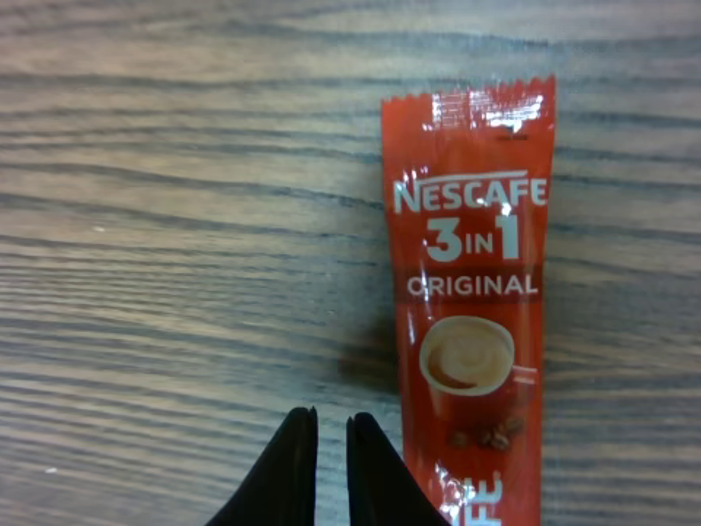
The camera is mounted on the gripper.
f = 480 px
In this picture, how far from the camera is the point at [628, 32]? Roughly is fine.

9 cm

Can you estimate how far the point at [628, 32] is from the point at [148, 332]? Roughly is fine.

13 cm

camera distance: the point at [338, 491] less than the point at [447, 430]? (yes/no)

no

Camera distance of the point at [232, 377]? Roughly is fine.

12 cm

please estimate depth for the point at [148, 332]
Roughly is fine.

12 cm

